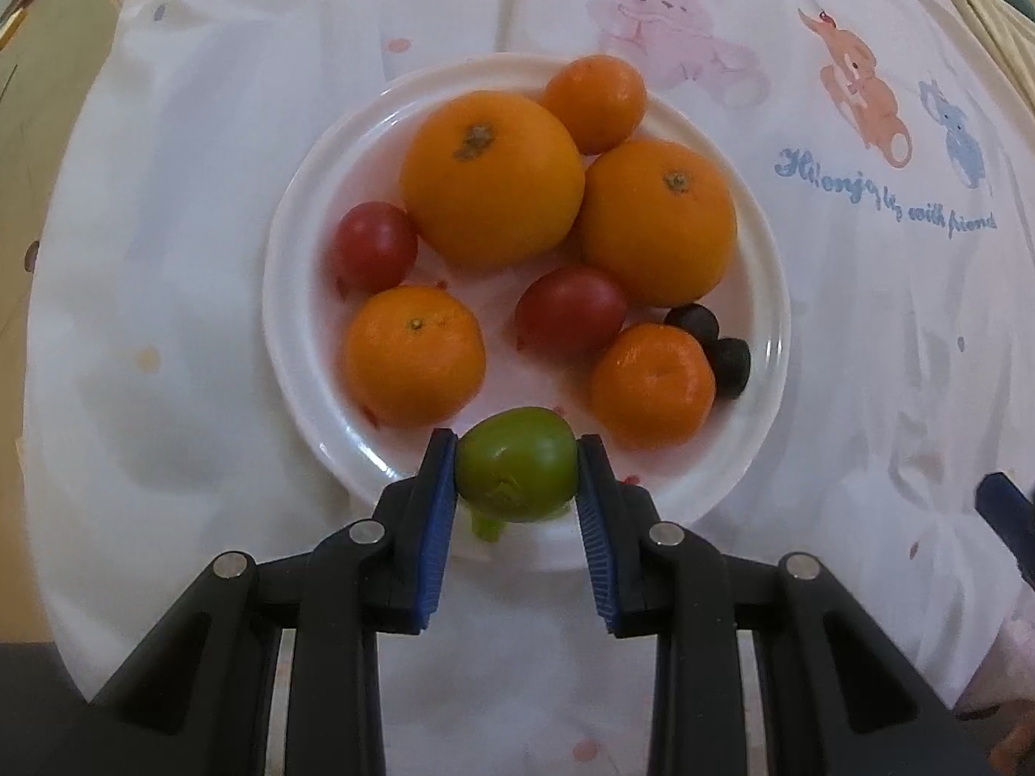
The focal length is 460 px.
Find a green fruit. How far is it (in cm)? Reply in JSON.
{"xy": [515, 474], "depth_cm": 10.6}
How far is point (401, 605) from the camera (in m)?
0.07
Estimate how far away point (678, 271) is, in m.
0.15
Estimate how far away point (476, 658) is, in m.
0.14
